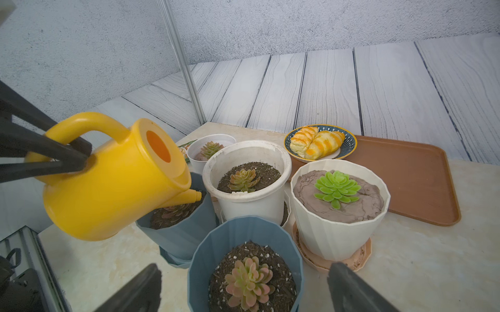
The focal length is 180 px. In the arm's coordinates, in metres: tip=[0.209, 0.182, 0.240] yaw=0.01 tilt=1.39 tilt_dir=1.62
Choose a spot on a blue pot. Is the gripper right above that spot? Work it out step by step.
Blue pot: pixel (179, 232)
Going straight down, the gripper lands: below the image
Gap right in the image ≈ -0.134 m
Gap up in the image ≈ 0.116 m
Image right, in the arm's axes = (cos(yaw), sin(yaw)) = (cos(0.01), sin(0.01)) = (1.000, 0.010)
Image up, in the arm's axes = (-sin(yaw), cos(yaw)) = (-0.010, 1.000)
Move = gap right × image right + gap up × image up = -0.134 × (1.000, 0.010) + 0.116 × (-0.010, 1.000) = (-0.135, 0.115) m
Goal = tip + move = (0.209, 0.182) + (-0.135, 0.115) = (0.074, 0.297) m
Distance to move = √((-0.135)² + 0.115²) = 0.177 m
Lined up (within 0.02 m)? 0.177 ≥ 0.02, so no
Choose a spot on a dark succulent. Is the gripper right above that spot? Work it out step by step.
Dark succulent: pixel (173, 212)
Going straight down, the gripper lands: below the image
Gap right in the image ≈ -0.159 m
Gap up in the image ≈ 0.158 m
Image right, in the arm's axes = (cos(yaw), sin(yaw)) = (cos(0.01), sin(0.01)) = (1.000, 0.010)
Image up, in the arm's axes = (-sin(yaw), cos(yaw)) = (-0.010, 1.000)
Move = gap right × image right + gap up × image up = -0.159 × (1.000, 0.010) + 0.158 × (-0.010, 1.000) = (-0.161, 0.156) m
Goal = tip + move = (0.209, 0.182) + (-0.161, 0.156) = (0.048, 0.338) m
Distance to move = √((-0.161)² + 0.156²) = 0.224 m
Lined up (within 0.02 m)? 0.224 ≥ 0.02, so no
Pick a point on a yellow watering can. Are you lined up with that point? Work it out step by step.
Yellow watering can: pixel (113, 183)
Going straight down, the gripper lands: below the image
Gap right in the image ≈ -0.135 m
Gap up in the image ≈ 0.081 m
Image right, in the arm's axes = (cos(yaw), sin(yaw)) = (cos(0.01), sin(0.01)) = (1.000, 0.010)
Image up, in the arm's axes = (-sin(yaw), cos(yaw)) = (-0.010, 1.000)
Move = gap right × image right + gap up × image up = -0.135 × (1.000, 0.010) + 0.081 × (-0.010, 1.000) = (-0.136, 0.080) m
Goal = tip + move = (0.209, 0.182) + (-0.136, 0.080) = (0.073, 0.262) m
Distance to move = √((-0.136)² + 0.080²) = 0.158 m
Lined up (within 0.02 m)? 0.158 ≥ 0.02, so no
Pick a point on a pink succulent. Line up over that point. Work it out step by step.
Pink succulent: pixel (248, 281)
Going straight down, the gripper lands: below the image
Gap right in the image ≈ -0.026 m
Gap up in the image ≈ 0.048 m
Image right, in the arm's axes = (cos(yaw), sin(yaw)) = (cos(0.01), sin(0.01)) = (1.000, 0.010)
Image up, in the arm's axes = (-sin(yaw), cos(yaw)) = (-0.010, 1.000)
Move = gap right × image right + gap up × image up = -0.026 × (1.000, 0.010) + 0.048 × (-0.010, 1.000) = (-0.026, 0.048) m
Goal = tip + move = (0.209, 0.182) + (-0.026, 0.048) = (0.183, 0.230) m
Distance to move = √((-0.026)² + 0.048²) = 0.055 m
Already lined up (within 0.02 m)? 0.055 ≥ 0.02, so no
